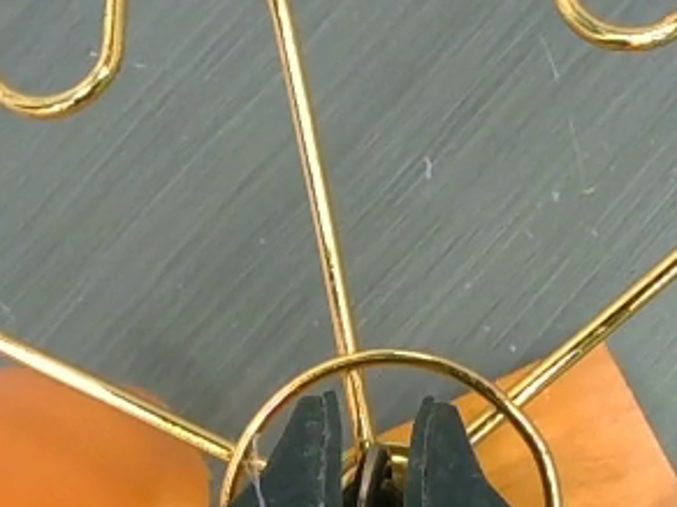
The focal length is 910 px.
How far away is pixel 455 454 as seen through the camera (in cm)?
11.3

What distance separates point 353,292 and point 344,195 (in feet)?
0.185

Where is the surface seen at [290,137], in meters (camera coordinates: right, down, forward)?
(-0.027, -0.066, 0.530)

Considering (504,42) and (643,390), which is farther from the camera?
(504,42)

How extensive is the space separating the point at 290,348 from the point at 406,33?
0.637 ft

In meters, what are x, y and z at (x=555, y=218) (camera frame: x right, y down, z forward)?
(0.117, -0.018, 0.488)

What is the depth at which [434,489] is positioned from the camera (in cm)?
10.0

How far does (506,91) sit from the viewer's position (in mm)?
512

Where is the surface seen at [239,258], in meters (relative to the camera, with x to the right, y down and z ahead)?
(-0.055, 0.003, 0.518)

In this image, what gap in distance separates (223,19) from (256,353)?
20.5cm

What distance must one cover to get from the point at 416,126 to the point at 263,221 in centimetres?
10.2

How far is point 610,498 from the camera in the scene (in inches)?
17.42

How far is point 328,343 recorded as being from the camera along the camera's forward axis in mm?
495

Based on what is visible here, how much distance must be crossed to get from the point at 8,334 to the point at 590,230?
33.6 centimetres

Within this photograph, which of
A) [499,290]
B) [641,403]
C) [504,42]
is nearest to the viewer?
[641,403]

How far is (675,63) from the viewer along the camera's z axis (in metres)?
0.496

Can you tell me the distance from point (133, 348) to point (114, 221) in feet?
0.254

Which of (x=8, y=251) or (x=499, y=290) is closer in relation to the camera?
(x=499, y=290)

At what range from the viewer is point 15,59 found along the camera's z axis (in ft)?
1.910

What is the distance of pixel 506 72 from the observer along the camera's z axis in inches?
20.26

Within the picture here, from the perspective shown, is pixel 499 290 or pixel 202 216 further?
pixel 202 216

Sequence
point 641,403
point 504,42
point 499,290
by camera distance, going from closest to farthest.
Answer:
point 641,403, point 499,290, point 504,42

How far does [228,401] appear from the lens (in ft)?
1.633
